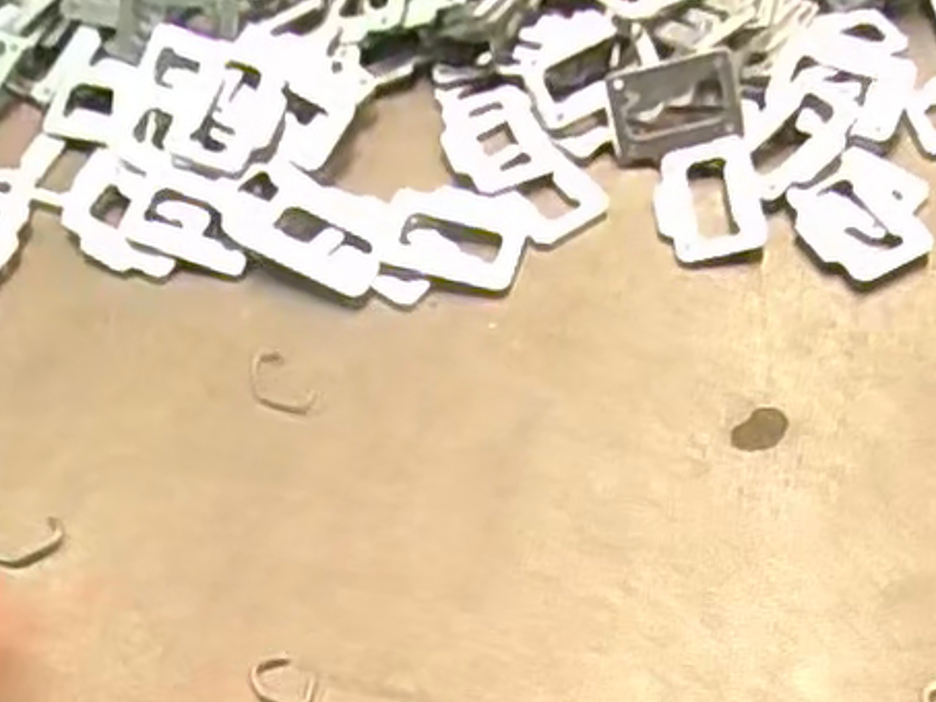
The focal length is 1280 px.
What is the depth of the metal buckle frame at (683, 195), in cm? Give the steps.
Opposite edges: (693, 147), (722, 260)
True size ~ 4.4 cm
Size in pixels = sqrt((722 - 693)**2 + (260 - 147)**2) = 117 px
Depth = focal length * true size / size in pixels = 1280 * 4.4 / 117 = 48.1 cm
